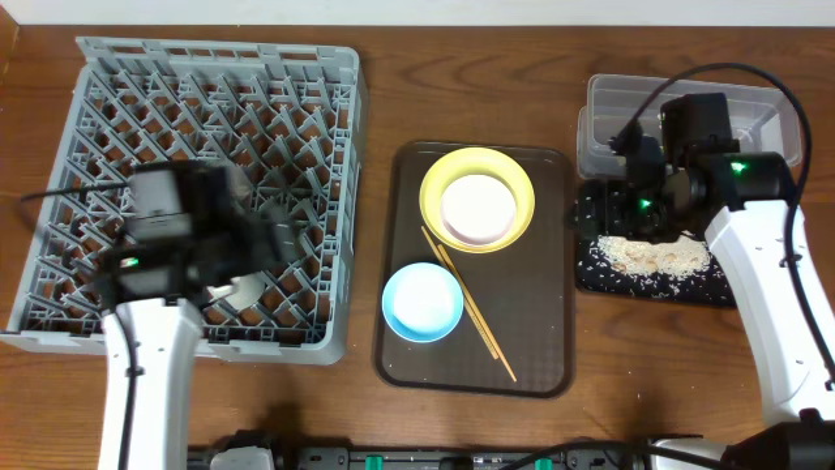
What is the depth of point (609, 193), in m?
0.674
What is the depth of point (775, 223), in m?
0.481
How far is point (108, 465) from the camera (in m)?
0.417
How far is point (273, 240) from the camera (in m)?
0.655
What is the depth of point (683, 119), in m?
0.595
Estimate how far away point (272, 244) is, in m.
0.655
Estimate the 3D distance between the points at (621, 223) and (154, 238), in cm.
48.9
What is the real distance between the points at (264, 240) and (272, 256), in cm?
1.9
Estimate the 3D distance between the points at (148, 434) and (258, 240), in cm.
26.9
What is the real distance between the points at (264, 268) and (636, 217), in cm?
41.6
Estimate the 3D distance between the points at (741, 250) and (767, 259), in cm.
2.1
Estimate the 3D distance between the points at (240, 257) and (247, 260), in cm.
1.6
